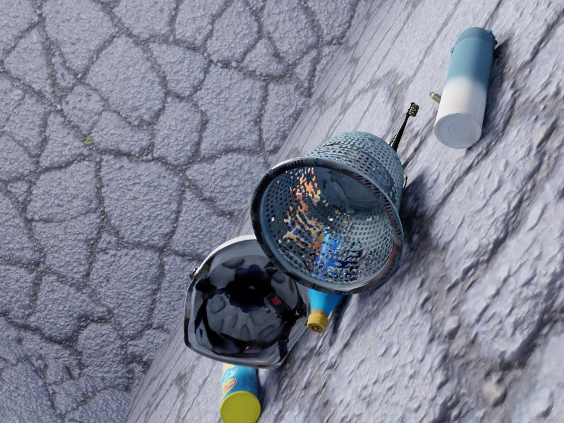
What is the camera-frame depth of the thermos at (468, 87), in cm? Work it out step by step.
Edges: (471, 27), (450, 147)
True size across the view ≈ 17.7 cm
Apparent size = √((471 - 450)² + (147 - 27)²) = 122 px
Focal length ≈ 540 px
Distance = focal length · true size / apparent size = 540 · 17.7 / 122 = 78.3 cm
